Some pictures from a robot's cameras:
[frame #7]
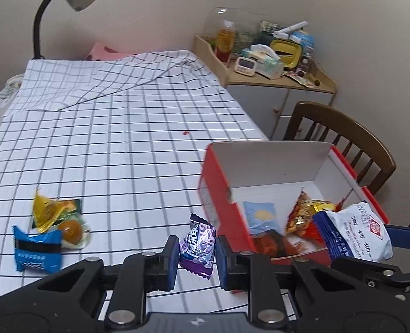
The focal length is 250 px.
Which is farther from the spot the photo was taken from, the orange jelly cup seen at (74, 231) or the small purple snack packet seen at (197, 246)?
orange jelly cup

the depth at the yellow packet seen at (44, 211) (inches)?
12.8

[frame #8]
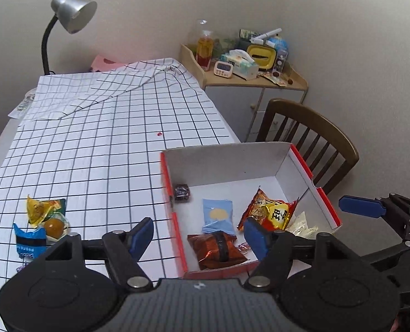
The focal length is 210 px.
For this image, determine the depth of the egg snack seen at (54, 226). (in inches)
11.4

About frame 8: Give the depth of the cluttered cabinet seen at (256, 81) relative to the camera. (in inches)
33.6

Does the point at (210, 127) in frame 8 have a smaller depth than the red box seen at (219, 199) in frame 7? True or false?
False

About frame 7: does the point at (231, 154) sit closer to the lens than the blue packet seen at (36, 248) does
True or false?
False

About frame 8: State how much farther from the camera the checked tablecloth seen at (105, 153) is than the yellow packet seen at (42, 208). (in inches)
6.3

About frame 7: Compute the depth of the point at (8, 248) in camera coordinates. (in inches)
11.7

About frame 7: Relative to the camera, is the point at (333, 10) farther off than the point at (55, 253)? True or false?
True

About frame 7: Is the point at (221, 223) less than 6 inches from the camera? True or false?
False

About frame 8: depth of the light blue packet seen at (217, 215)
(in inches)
14.7

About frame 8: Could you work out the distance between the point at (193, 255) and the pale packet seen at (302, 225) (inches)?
8.2

